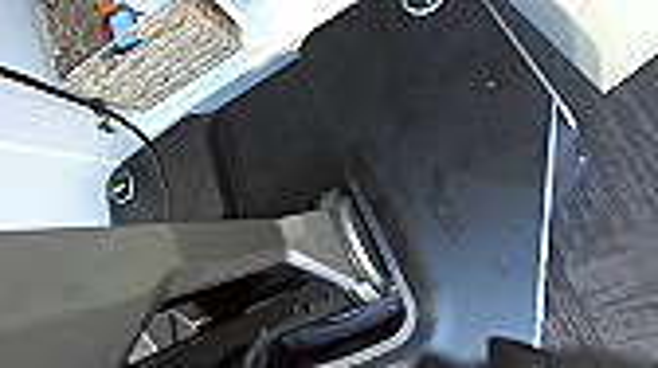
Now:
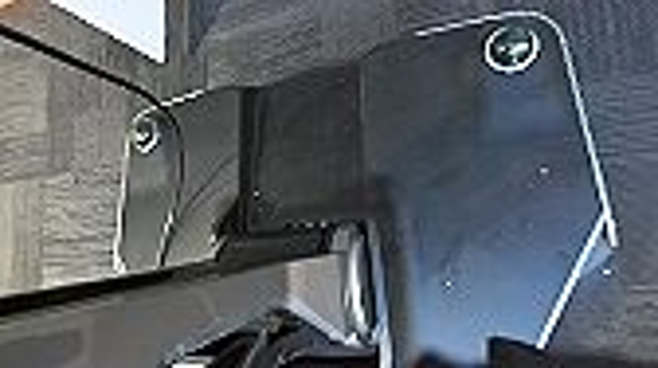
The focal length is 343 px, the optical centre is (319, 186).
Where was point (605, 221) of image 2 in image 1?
[557, 106]
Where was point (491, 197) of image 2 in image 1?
[453, 124]
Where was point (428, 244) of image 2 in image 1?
[412, 186]
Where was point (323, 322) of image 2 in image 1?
[331, 272]
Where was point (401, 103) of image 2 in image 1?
[346, 74]
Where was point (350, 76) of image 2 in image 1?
[295, 71]
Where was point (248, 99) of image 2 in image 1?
[209, 123]
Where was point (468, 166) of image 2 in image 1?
[422, 105]
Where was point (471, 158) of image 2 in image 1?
[423, 97]
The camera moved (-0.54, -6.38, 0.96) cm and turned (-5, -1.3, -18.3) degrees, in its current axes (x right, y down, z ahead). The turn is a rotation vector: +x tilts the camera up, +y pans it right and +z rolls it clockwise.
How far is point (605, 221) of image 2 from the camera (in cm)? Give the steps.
Same point in image 1: (557, 106)
Lens distortion: small
With the camera's turn undone = (557, 106) rotated by (5, 1.3, 18.3) degrees = (591, 156)
Disparity in y = 156 − 221 = -65 px
Pixels from centre = 156 − 186 = -30 px
Depth = (focal length × move down − pixels from centre × move ahead) ÷ disparity = (343 × (-6.38) − (-30) × 0.96) ÷ (-65) = (-2188.34 − (-28.8)) ÷ (-65) = -2159.54 ÷ (-65) = 33.2 cm
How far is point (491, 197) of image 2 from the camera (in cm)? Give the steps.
Same point in image 1: (453, 124)
Lens distortion: small
With the camera's turn undone = (453, 124) rotated by (5, 1.3, 18.3) degrees = (482, 140)
Disparity in y = 140 − 197 = -57 px
Pixels from centre = 140 − 186 = -46 px
Depth = (focal length × move down − pixels from centre × move ahead) ÷ disparity = (343 × (-6.38) − (-46) × 0.96) ÷ (-57) = (-2188.34 − (-44.16)) ÷ (-57) = -2144.18 ÷ (-57) = 37.6 cm
